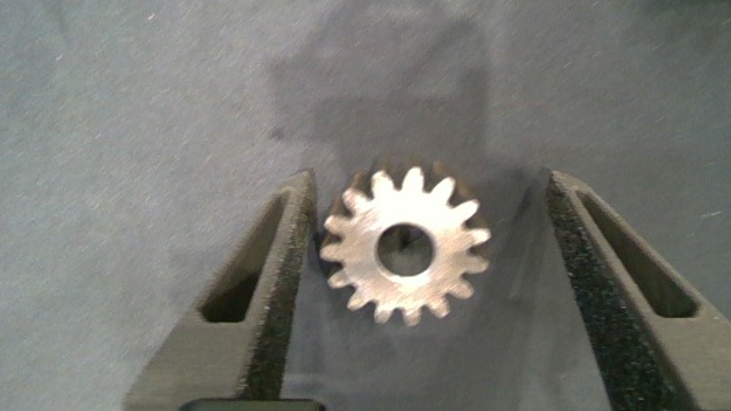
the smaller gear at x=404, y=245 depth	12.3 centimetres
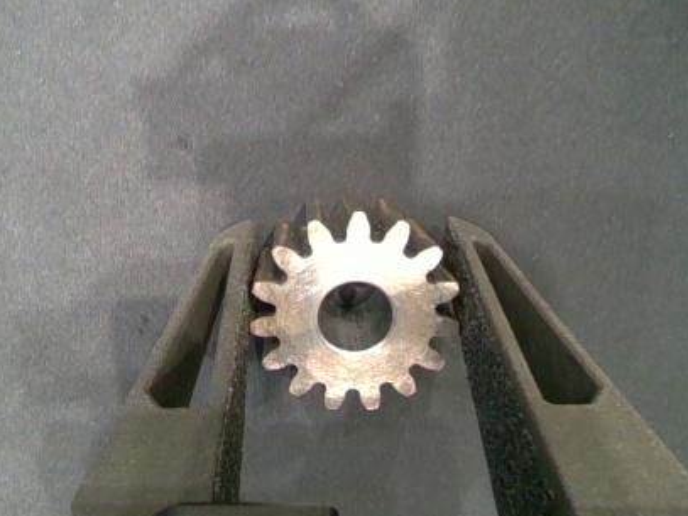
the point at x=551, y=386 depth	9.0 centimetres
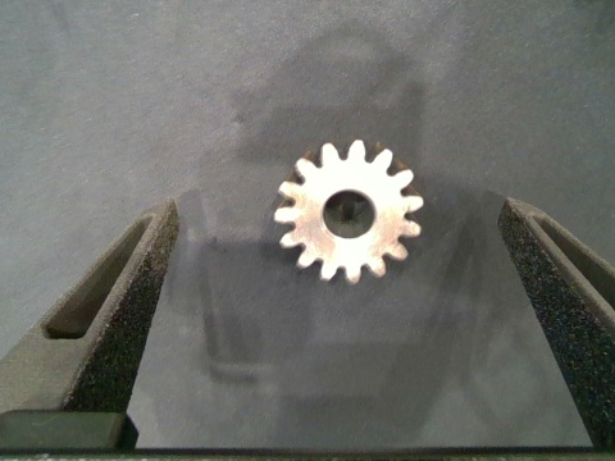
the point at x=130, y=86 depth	13.8 centimetres
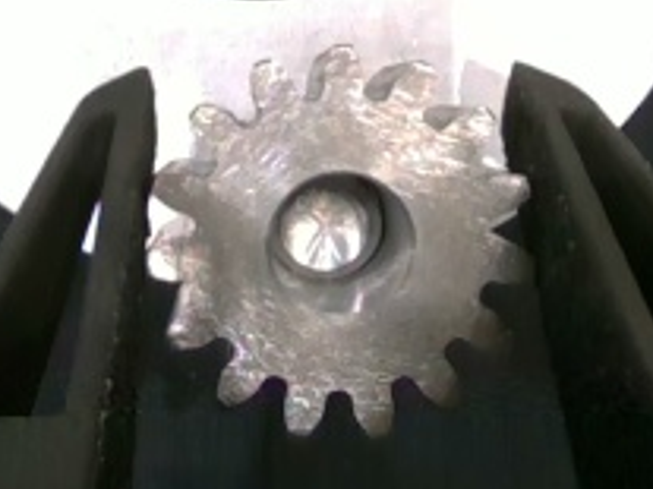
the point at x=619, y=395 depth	8.9 centimetres
